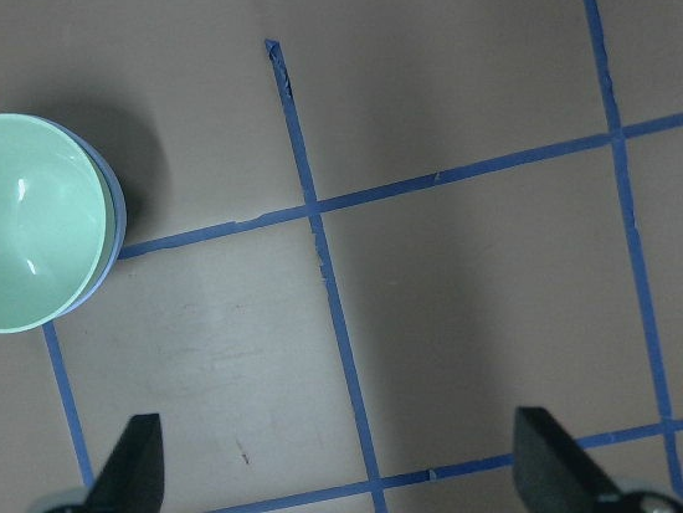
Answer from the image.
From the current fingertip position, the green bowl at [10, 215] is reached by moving 240 mm left, 24 mm up and 309 mm forward.
